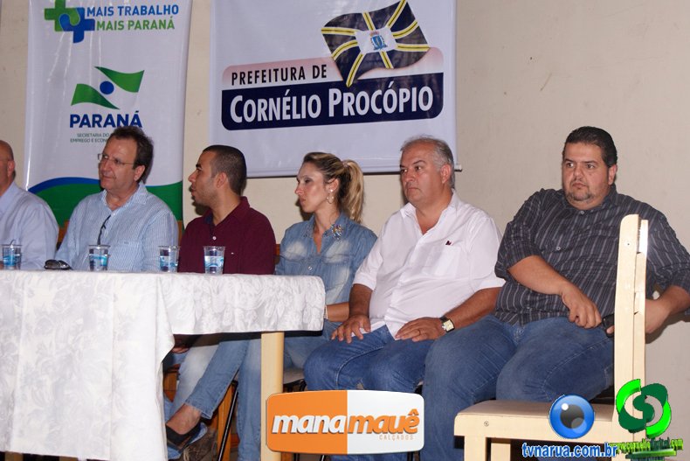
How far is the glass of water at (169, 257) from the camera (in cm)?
485.0
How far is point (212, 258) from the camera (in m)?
4.635
